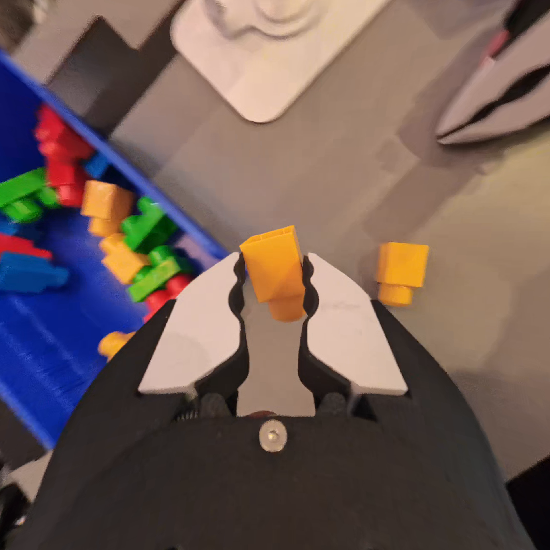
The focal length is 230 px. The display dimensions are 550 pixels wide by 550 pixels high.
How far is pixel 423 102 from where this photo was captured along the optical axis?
0.228 m

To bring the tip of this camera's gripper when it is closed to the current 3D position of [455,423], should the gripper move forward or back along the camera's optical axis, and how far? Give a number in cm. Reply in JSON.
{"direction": "back", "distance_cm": 8.8}

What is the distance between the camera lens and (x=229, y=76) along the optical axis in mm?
256

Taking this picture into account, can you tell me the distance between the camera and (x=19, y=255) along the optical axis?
0.256 meters

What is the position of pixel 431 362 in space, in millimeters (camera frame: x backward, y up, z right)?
(-68, -26, 46)

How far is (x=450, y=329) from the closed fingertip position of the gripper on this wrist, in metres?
0.206

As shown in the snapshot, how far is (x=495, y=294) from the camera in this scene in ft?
0.731

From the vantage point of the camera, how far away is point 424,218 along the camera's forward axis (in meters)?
0.231

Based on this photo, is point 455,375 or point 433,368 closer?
point 433,368

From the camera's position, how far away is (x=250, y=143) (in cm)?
25.8

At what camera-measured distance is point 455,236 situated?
0.227 m

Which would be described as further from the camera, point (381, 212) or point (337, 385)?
point (381, 212)

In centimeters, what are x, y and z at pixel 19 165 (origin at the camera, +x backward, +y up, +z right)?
(-26.3, 12.4, -29.1)

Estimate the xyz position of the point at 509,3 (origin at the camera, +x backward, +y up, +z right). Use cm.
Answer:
(-21.4, 25.1, 21.7)

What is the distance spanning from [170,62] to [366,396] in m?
0.380

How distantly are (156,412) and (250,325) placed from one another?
0.209 metres

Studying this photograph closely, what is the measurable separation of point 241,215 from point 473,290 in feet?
0.817

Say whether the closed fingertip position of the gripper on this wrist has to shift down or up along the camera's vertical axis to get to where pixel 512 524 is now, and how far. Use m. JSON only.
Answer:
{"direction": "down", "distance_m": 0.055}

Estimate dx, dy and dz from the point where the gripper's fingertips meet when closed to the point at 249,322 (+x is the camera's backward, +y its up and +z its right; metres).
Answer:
(-0.121, -0.065, -0.029)

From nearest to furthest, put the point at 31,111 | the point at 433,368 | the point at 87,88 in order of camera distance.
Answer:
the point at 433,368 < the point at 31,111 < the point at 87,88

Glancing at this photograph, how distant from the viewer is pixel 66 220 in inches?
11.67

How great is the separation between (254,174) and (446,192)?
197mm

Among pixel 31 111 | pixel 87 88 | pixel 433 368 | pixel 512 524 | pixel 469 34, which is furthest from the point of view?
pixel 87 88

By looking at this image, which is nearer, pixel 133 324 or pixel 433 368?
pixel 433 368

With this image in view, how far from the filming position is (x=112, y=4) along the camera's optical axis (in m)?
0.281

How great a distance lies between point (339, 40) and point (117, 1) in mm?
275

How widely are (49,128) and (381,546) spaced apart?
0.361 meters
